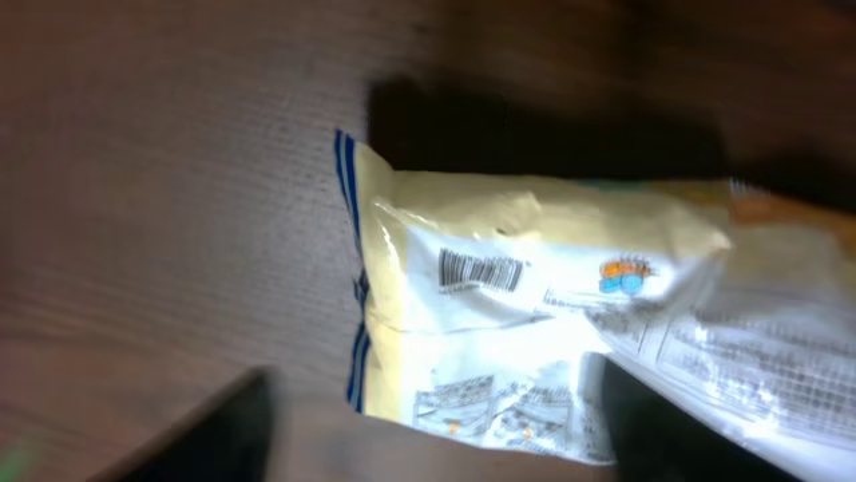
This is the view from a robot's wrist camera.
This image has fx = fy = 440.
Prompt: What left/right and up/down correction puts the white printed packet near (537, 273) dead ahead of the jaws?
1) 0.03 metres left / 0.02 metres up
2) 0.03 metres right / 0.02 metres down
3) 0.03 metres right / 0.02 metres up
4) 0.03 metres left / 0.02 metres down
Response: 3) 0.03 metres right / 0.02 metres up

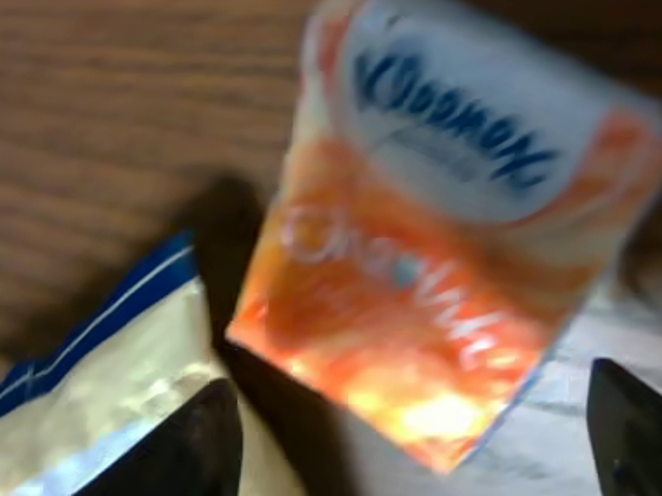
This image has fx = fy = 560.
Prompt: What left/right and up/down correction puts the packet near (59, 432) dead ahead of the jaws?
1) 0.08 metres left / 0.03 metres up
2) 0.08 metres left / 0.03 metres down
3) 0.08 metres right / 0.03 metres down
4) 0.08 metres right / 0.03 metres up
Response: 2) 0.08 metres left / 0.03 metres down

